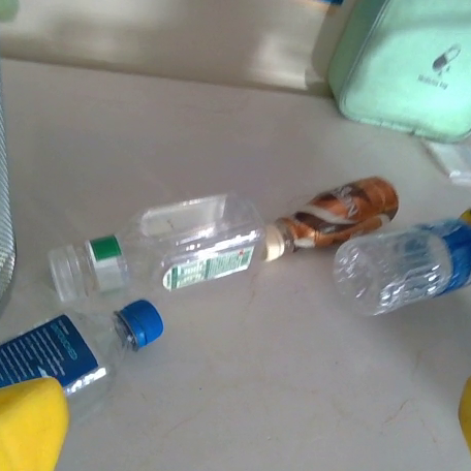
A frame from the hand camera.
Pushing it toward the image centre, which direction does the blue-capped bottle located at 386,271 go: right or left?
left
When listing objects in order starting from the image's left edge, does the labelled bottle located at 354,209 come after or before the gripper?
after
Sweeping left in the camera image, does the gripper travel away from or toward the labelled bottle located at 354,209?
away from
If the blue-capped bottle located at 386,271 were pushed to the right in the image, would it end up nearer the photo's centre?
no
